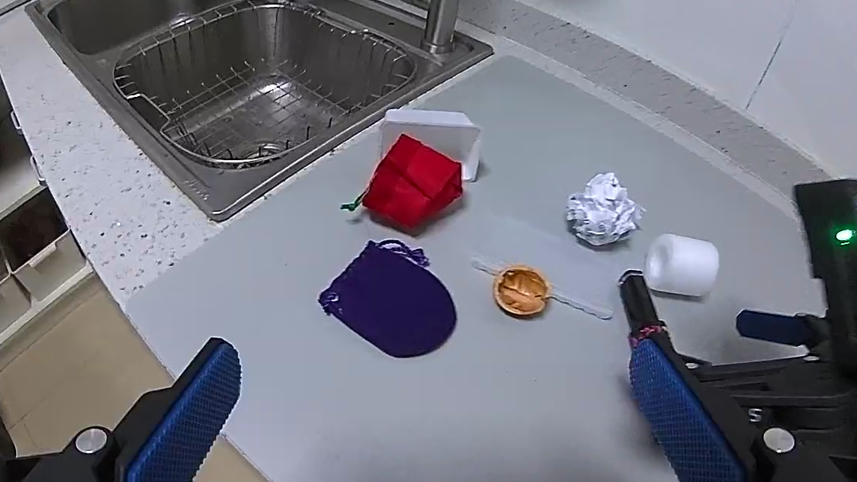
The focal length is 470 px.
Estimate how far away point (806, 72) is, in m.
0.378
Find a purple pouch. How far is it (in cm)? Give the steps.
Pixel: (394, 308)
Edge pixels: (352, 261), (442, 345)
Size in the image = √((442 − 352)² + (345 − 261)²) = 123 px
True size ≈ 7.7 cm
Depth = focal length × true size / size in the image = 470 × 7.7 / 123 = 29.4 cm
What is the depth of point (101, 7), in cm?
67.9
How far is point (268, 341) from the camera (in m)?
0.261
